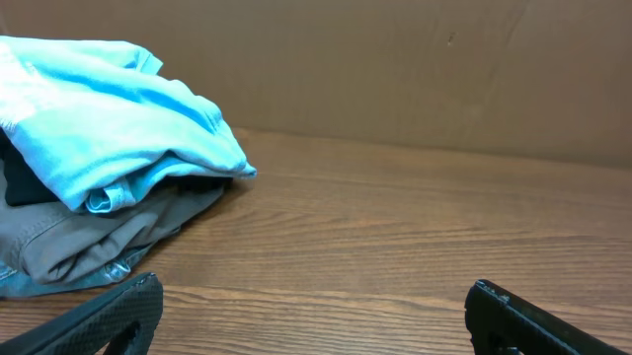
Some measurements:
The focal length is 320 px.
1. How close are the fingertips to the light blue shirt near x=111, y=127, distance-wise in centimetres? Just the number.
24.0
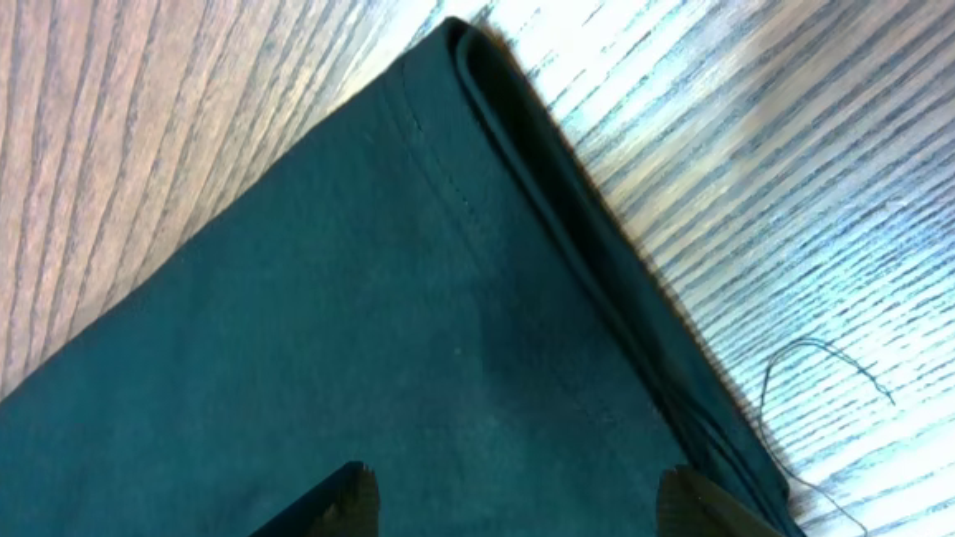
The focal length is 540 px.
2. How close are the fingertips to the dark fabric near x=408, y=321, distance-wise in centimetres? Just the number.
8.1
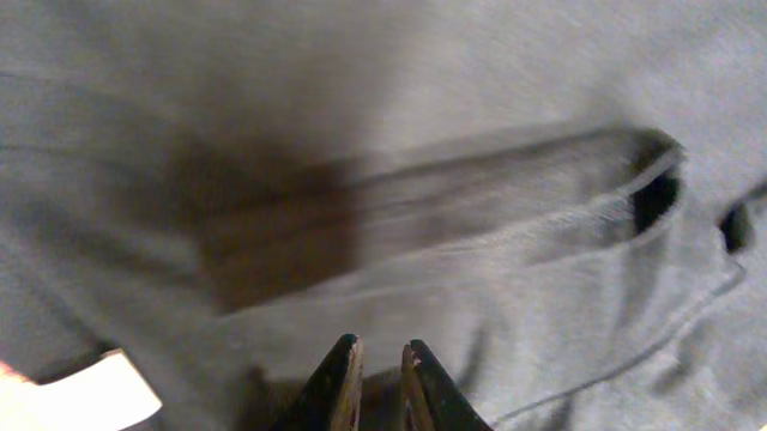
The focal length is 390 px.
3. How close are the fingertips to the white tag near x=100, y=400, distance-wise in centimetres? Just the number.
11.1
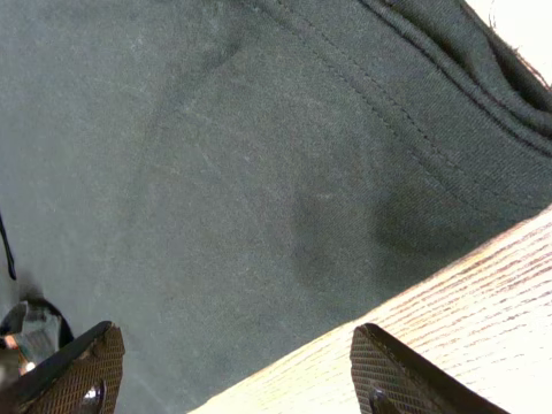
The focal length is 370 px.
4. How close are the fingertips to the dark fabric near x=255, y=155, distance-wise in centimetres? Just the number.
8.3
